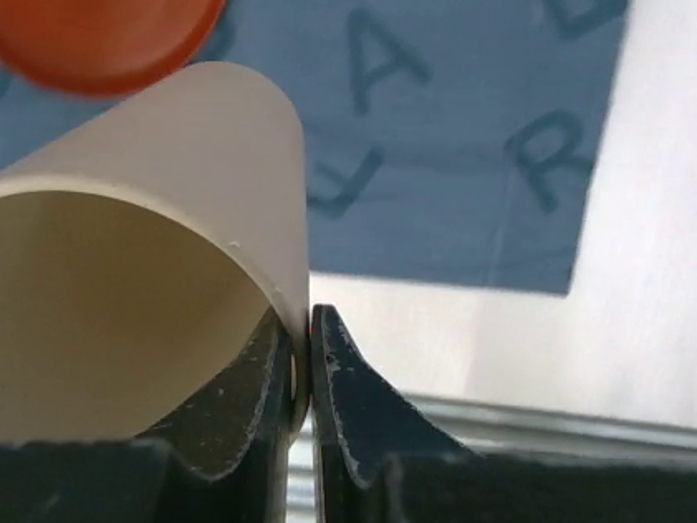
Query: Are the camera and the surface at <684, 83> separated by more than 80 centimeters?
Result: No
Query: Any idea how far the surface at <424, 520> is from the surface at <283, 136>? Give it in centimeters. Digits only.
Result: 19.2
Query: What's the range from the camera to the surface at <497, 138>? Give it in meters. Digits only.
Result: 0.389
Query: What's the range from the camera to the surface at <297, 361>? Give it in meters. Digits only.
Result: 0.108
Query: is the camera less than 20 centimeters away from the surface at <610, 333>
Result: No
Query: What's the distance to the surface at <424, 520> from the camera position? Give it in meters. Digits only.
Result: 0.032
